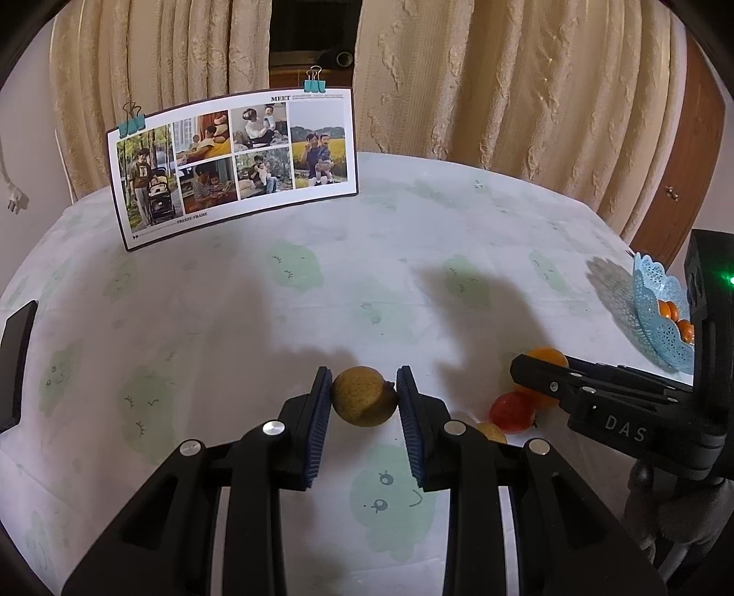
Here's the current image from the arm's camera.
For the brownish-yellow fruit at pixel [364, 402], the width is 3 centimetres.
Between the red tomato at pixel [513, 411] and the brownish-yellow fruit at pixel [364, 402], the object deeper in the scene is the red tomato.
The actual distance between the red tomato at pixel [513, 411] and the tabletop at pixel [321, 298] is close to 15 centimetres.
